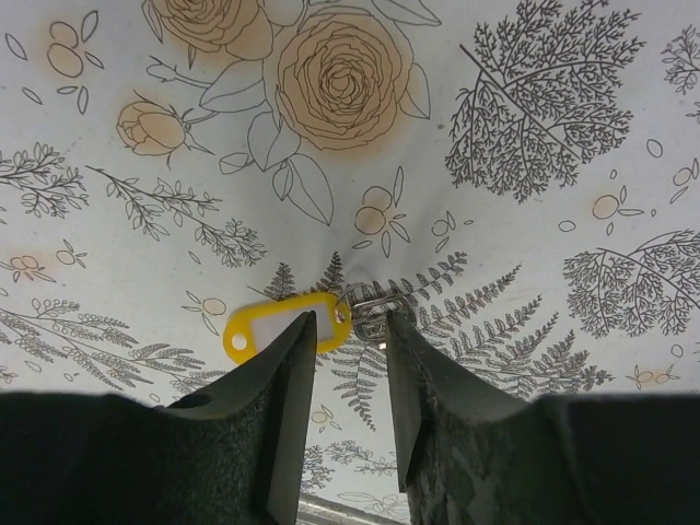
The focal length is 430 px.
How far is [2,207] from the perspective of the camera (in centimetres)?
13.5

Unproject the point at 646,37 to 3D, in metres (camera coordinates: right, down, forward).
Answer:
(0.083, -0.065, 0.119)

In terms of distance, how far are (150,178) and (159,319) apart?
0.184 feet

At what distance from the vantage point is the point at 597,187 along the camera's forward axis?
0.142 meters

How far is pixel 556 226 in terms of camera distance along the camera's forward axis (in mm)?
149

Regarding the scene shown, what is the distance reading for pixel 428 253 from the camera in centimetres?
15.2

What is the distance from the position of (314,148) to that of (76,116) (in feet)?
0.226

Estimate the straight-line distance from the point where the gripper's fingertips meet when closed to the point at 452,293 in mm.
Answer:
41

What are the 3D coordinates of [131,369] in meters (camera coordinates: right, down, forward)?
(-0.090, 0.041, 0.173)

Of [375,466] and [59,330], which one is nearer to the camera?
[59,330]

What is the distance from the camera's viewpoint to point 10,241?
5.55 inches

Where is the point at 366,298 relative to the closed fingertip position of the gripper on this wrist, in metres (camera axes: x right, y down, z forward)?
(0.006, -0.007, 0.011)

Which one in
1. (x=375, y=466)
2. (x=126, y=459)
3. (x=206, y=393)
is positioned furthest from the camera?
(x=375, y=466)

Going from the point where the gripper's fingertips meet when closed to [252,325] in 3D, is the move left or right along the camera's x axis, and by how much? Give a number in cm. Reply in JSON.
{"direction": "left", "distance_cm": 3.7}

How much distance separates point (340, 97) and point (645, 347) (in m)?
0.165

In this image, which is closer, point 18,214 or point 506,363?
point 18,214

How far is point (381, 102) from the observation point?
0.125 meters

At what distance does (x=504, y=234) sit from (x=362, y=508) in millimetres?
175

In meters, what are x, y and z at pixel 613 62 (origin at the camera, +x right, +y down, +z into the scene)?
(0.075, -0.059, 0.122)

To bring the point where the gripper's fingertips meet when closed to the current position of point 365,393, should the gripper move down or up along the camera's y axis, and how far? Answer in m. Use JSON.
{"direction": "down", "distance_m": 0.036}

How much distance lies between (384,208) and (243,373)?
74 mm

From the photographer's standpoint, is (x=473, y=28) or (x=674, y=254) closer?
(x=473, y=28)

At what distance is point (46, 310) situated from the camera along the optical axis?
0.156 metres

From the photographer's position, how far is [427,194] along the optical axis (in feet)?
0.460

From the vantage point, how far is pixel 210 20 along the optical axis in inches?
4.38

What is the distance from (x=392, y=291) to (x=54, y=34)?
0.414ft

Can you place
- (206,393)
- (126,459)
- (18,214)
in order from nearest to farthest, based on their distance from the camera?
(126,459)
(206,393)
(18,214)
